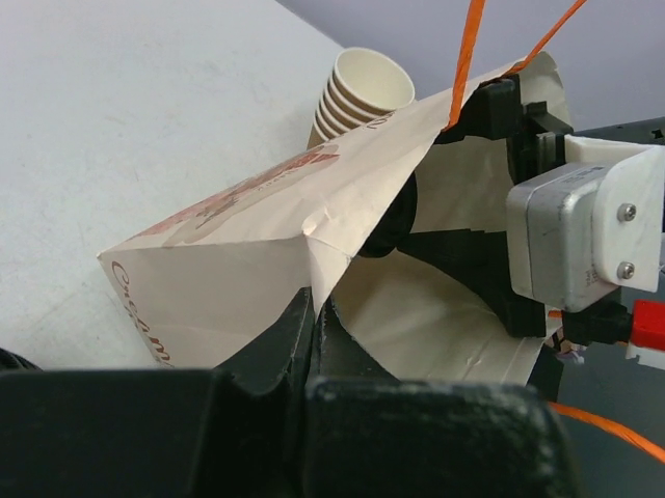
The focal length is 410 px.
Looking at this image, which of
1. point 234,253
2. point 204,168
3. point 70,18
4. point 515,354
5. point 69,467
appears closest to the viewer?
point 69,467

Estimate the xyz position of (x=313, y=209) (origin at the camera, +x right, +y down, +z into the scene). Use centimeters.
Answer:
(-0.6, -1.6, 14.3)

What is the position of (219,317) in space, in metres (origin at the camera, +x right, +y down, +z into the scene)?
(-0.054, 0.031, 0.198)

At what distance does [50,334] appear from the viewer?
1.107 feet

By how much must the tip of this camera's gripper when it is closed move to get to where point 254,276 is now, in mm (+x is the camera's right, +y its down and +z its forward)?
(-25, -8, 14)

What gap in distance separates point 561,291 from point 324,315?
0.249ft

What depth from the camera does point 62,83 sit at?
0.468m

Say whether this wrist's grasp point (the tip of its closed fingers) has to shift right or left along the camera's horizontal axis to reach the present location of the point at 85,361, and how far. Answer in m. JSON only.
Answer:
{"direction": "left", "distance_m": 0.198}

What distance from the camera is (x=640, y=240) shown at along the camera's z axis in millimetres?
127

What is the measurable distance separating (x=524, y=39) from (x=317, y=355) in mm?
689

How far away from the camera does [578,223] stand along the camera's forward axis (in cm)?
11.9

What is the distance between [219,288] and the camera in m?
0.186

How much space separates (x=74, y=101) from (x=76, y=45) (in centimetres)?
10.0

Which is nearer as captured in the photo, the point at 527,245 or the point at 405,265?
the point at 527,245

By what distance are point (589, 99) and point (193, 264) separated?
2.183 ft

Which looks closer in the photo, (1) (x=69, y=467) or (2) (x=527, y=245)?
(1) (x=69, y=467)

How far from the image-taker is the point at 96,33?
52.5cm

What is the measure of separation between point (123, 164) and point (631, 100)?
690 millimetres

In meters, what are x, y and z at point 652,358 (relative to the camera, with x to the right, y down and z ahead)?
(0.102, 0.033, 0.128)

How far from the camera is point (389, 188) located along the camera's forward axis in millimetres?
133

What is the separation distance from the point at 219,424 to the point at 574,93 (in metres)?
0.743

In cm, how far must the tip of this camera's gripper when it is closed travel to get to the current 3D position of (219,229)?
6.0

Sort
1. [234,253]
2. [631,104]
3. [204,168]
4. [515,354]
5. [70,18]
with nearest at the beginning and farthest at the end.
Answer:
[234,253] < [515,354] < [204,168] < [70,18] < [631,104]

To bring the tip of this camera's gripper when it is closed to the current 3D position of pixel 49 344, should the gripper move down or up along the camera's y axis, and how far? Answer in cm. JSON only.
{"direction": "down", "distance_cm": 5.8}

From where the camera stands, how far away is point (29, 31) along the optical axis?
49.1 centimetres

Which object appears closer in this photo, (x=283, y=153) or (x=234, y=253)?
(x=234, y=253)

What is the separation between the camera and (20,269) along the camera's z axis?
1.163ft
